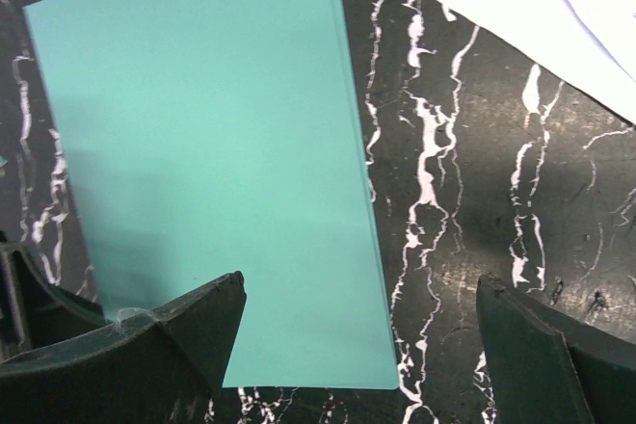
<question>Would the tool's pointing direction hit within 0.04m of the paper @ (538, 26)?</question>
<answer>no</answer>
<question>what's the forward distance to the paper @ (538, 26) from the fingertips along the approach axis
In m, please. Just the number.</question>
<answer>0.14</answer>
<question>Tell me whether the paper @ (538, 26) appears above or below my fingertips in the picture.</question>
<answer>above</answer>
